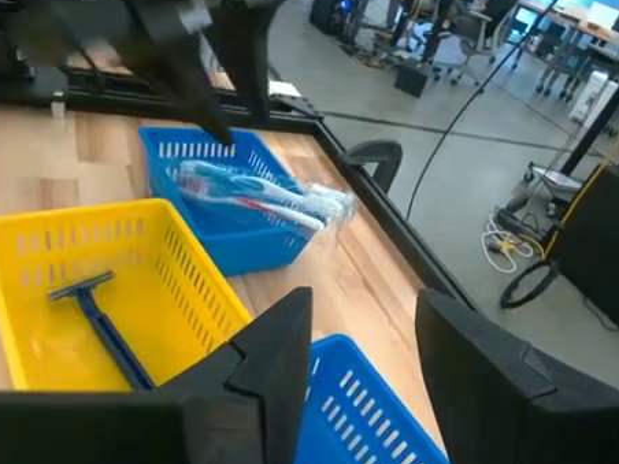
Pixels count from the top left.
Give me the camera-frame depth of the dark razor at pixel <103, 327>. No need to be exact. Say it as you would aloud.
One foot.
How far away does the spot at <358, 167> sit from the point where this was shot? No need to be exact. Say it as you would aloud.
Two feet.
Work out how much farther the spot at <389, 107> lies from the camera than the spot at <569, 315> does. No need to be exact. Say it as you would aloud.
Five feet.
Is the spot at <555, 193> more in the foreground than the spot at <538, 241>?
No.
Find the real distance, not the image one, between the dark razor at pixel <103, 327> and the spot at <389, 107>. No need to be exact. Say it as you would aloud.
Twelve feet.
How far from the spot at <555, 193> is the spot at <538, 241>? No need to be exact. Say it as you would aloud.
Two feet.
